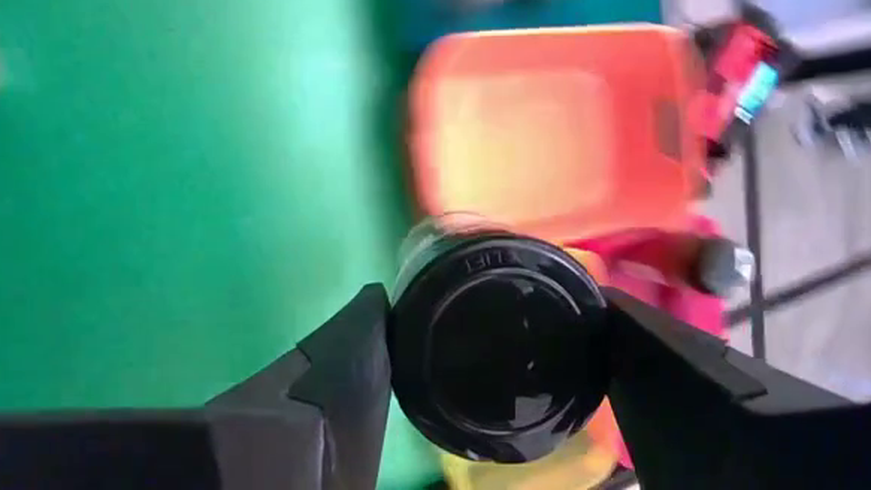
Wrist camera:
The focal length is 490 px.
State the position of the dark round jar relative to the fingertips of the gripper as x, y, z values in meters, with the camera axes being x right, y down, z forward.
(-0.002, 0.006, -0.018)

